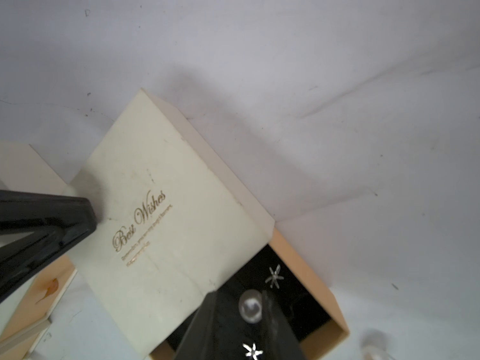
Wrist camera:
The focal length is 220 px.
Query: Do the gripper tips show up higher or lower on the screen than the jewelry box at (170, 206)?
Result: lower
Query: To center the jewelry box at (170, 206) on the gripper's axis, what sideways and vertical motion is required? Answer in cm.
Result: 3.4cm left; 3.4cm up
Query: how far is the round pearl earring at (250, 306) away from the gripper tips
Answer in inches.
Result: 0.5in
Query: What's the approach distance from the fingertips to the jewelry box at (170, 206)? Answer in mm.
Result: 26mm
